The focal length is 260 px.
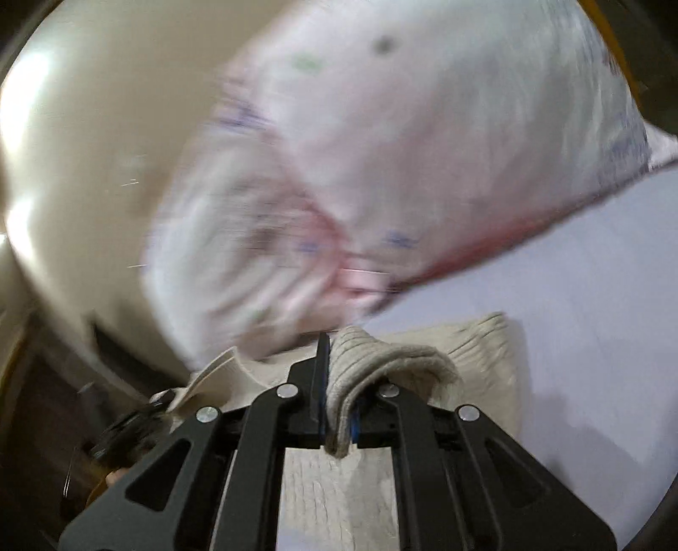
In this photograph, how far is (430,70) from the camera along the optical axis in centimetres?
15.2

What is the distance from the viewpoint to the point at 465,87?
149mm

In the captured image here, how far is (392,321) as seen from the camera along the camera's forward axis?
303mm

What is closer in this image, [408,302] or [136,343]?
[408,302]

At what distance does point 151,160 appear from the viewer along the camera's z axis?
0.435 meters

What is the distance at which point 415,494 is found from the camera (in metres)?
0.039

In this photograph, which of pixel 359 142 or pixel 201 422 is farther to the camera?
pixel 359 142

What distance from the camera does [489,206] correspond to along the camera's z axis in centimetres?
20.4

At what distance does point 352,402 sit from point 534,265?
231mm

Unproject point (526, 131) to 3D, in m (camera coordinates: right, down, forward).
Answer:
(0.155, -0.120, 0.148)

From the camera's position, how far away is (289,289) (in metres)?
0.358

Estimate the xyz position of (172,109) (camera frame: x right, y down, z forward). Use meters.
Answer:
(-0.327, -0.330, 0.359)

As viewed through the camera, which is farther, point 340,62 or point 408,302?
point 408,302

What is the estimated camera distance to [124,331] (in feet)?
2.977

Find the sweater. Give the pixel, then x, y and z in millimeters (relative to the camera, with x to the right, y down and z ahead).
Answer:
(479, 352), at (104, 55, 166)

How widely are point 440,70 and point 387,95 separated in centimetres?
5.2

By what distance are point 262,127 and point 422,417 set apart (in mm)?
383

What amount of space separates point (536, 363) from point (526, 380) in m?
0.016
